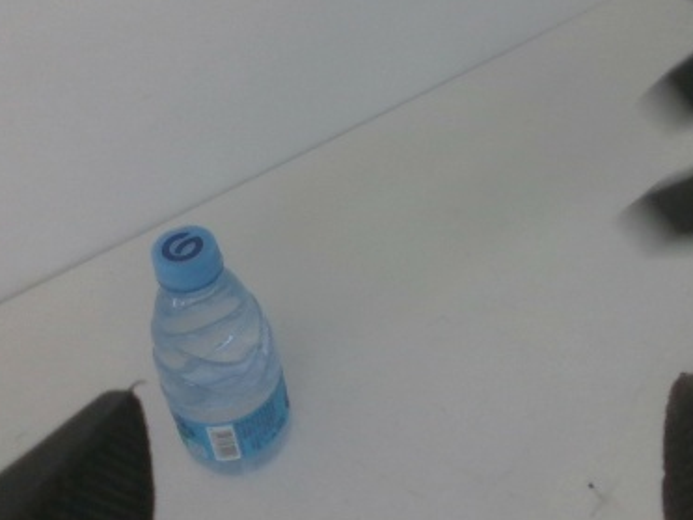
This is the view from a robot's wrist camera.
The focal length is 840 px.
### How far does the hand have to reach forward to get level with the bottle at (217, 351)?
About 27.2 cm.

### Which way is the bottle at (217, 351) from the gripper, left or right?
Left.

